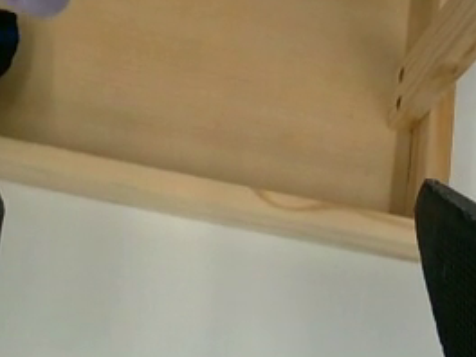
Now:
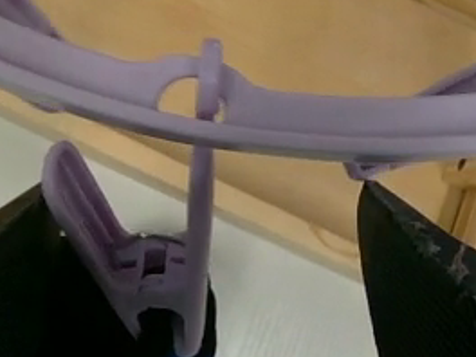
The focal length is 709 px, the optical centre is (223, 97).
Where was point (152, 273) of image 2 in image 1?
moved
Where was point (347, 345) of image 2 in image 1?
[332, 311]
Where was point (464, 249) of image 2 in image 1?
on the gripper
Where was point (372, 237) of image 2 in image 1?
on the gripper
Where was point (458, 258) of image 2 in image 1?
on the gripper
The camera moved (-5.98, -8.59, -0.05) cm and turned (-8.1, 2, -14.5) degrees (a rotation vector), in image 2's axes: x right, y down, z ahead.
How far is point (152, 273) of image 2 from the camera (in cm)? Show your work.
In image 1: it moved, so can't triangulate
Depth by eye ≈ 16.0 cm
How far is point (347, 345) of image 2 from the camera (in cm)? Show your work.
In image 1: (332, 311)
Lens distortion: small
Without the rotation = (332, 311) rotated by (8.1, -2, 14.5) degrees = (261, 222)
Disparity in y = 222 - 345 = -123 px
Pixels from centre = 222 - 97 = 125 px
Depth = (focal length × move down - pixels from centre × move ahead) / disparity = (709 × (-8.59) - 125 × (-0.05)) / (-123) = (-6090.31 - (-6.25)) / (-123) = -6084.06 / (-123) = 49.5 cm
